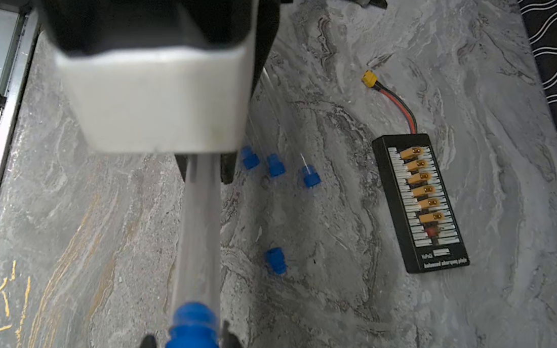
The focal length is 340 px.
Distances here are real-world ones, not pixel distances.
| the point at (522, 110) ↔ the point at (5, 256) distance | 27.4 inches. |
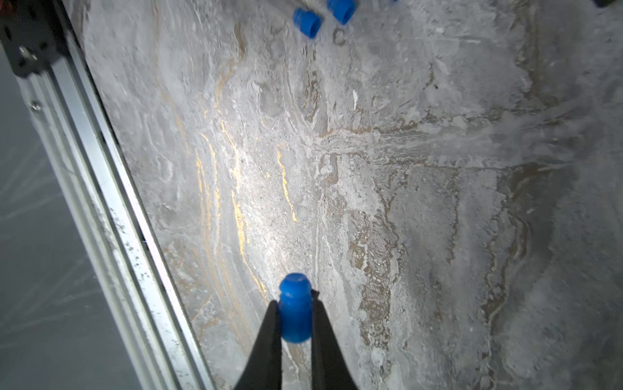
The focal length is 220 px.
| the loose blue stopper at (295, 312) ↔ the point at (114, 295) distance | 10.8 inches. |
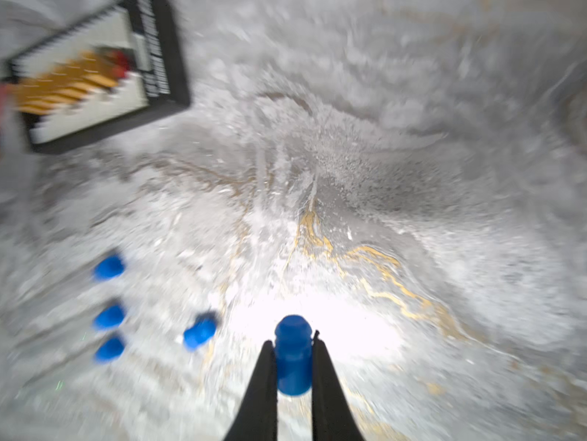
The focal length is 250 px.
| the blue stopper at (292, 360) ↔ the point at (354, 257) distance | 3.6 inches. |
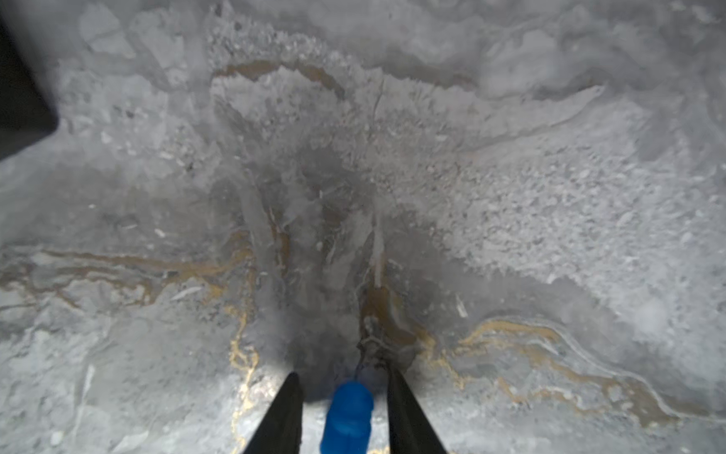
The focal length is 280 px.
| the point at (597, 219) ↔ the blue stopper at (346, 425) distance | 4.0 inches. |
